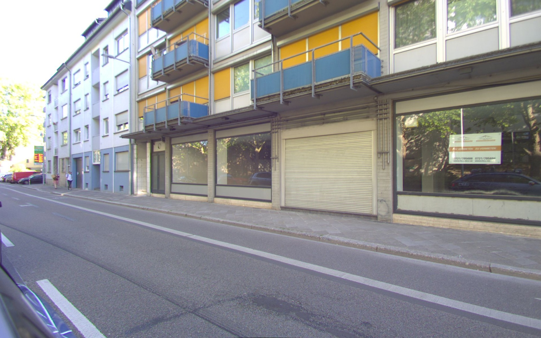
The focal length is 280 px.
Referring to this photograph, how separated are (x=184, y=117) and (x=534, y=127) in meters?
13.4

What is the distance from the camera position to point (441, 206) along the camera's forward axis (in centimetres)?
706

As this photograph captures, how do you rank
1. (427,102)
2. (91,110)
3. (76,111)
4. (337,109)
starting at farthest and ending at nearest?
(76,111) → (91,110) → (337,109) → (427,102)

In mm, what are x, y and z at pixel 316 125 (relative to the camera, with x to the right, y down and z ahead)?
(1682, -1387, 9484)

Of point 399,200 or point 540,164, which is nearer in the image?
point 399,200

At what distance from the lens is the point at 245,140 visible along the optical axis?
13477 mm

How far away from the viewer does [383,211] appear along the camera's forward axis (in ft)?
26.1

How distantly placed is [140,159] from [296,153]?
12.7 m

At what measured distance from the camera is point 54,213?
11.2 meters

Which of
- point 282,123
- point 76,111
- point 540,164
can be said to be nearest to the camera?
point 282,123

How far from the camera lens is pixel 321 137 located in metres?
9.37

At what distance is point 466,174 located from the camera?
59.5 ft

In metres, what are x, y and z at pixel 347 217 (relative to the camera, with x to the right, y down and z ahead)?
(2.52, 1.47, 8.69)

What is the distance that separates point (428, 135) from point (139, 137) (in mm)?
15348

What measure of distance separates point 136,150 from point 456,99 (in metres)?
17.6

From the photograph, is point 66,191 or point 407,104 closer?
point 407,104

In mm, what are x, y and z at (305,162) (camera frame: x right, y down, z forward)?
(1350, -206, 9818)

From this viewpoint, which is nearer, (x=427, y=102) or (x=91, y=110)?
(x=427, y=102)

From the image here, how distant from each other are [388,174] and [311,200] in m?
2.72

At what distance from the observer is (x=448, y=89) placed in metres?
7.00

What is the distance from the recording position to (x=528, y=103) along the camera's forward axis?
6.52 metres

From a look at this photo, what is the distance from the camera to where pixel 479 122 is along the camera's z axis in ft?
37.0

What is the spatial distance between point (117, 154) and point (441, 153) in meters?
20.8
